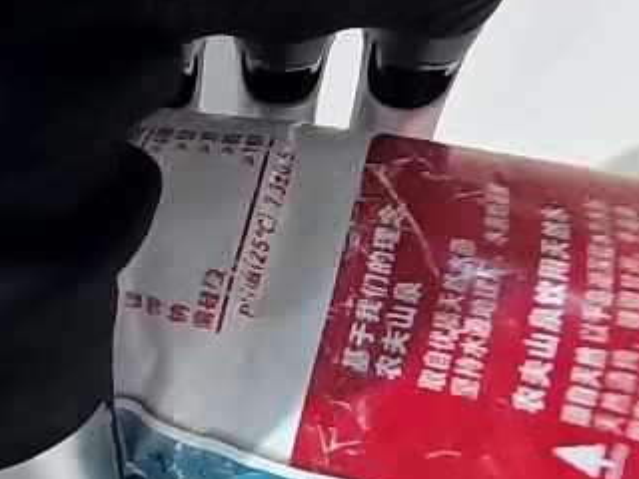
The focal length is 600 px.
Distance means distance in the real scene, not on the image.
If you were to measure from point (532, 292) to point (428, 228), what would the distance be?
1.4 cm

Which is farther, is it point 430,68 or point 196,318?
point 430,68

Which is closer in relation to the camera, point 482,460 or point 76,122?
point 76,122

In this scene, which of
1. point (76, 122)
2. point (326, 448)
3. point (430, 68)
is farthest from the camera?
point (430, 68)

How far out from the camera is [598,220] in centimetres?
8.6

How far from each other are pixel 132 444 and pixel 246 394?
0.016 meters

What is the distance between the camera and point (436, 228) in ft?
0.268

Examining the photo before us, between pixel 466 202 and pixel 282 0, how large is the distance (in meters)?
0.034

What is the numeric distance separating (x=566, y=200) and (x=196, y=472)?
0.194 ft

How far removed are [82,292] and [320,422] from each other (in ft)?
0.111

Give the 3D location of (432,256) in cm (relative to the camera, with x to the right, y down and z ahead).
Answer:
(1.3, 0.2, 7.9)

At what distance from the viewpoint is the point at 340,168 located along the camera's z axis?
0.290 feet

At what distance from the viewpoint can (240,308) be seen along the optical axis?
7.6cm

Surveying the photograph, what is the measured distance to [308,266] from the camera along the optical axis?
7.8cm

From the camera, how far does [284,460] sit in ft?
0.231

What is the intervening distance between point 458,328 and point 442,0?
4.1cm

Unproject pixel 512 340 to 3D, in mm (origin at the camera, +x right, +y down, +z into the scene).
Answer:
(22, 12, 75)

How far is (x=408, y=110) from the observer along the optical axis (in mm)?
132

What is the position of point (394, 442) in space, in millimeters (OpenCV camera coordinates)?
(9, 23, 71)

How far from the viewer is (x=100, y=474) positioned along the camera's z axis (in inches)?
2.51

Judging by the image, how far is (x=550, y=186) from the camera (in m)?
0.090

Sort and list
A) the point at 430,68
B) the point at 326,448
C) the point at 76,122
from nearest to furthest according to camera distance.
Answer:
the point at 76,122, the point at 326,448, the point at 430,68
